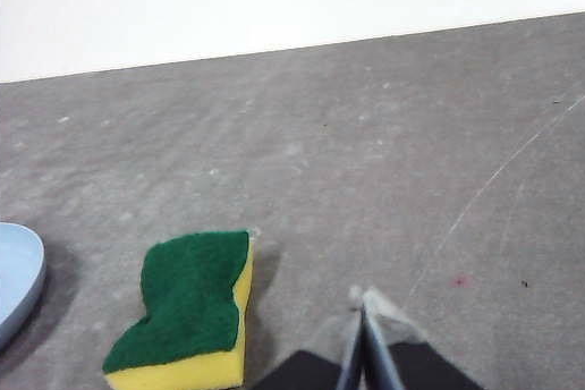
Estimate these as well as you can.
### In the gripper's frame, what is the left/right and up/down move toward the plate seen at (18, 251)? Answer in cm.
left by 25.5 centimeters / down by 9.7 centimeters

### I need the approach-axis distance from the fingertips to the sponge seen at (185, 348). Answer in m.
approximately 0.091 meters

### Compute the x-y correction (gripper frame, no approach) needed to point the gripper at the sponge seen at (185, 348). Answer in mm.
left by 86 millimeters / down by 82 millimeters

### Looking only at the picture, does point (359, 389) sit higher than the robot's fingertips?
no

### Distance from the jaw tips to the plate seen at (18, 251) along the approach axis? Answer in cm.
approximately 22.8 centimeters

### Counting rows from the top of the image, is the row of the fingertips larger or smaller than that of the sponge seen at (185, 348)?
smaller

